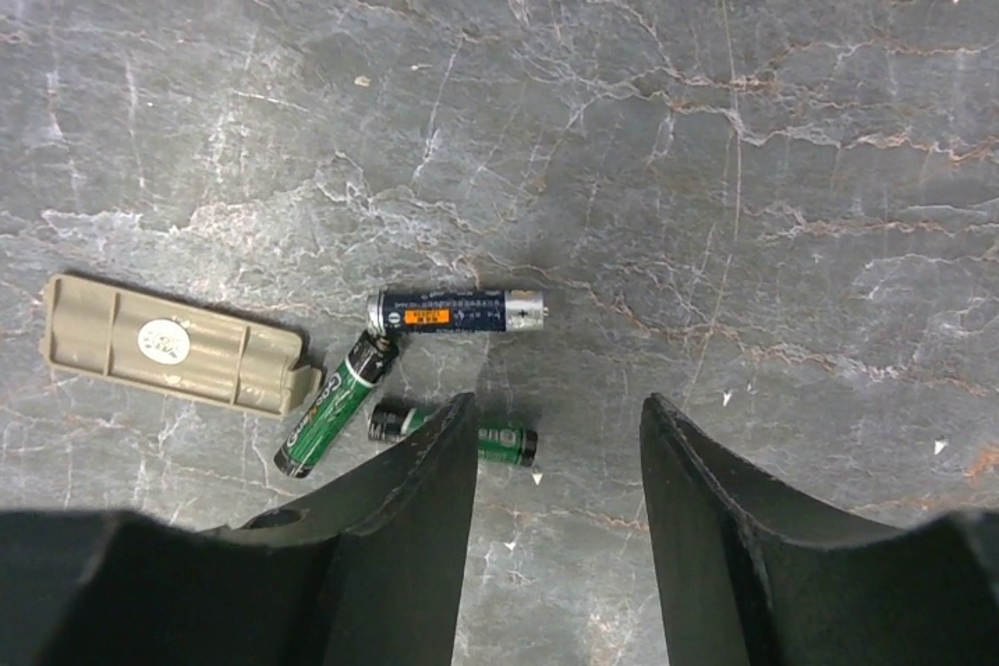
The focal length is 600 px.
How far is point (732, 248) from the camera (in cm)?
15.4
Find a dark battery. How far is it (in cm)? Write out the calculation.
Location: (475, 310)
Edges: (368, 312), (546, 310)
Apparent size = √((546 - 368)² + (312 - 310)²) = 178 px
Real size ≈ 4.1 cm
Depth = focal length · real size / apparent size = 600 · 4.1 / 178 = 13.8 cm
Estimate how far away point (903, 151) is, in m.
0.151
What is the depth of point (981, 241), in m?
0.162
